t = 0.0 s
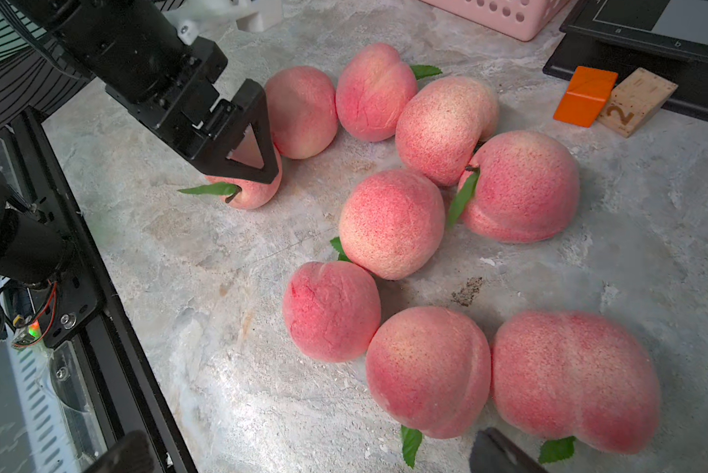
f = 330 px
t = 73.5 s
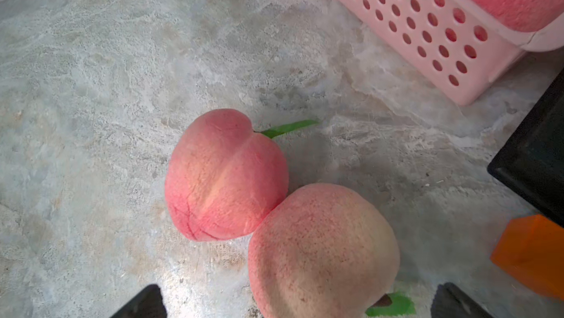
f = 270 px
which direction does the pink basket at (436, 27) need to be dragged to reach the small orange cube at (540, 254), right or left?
right
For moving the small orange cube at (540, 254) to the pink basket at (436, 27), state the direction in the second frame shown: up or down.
up
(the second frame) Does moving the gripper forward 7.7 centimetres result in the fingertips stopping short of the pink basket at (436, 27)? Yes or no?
yes
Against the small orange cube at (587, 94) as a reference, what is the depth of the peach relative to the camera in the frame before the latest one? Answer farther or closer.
closer
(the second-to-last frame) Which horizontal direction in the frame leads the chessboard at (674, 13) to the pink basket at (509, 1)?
left
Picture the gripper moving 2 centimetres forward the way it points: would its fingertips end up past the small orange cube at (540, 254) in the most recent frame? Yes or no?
no
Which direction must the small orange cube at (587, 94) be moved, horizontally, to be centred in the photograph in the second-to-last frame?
left
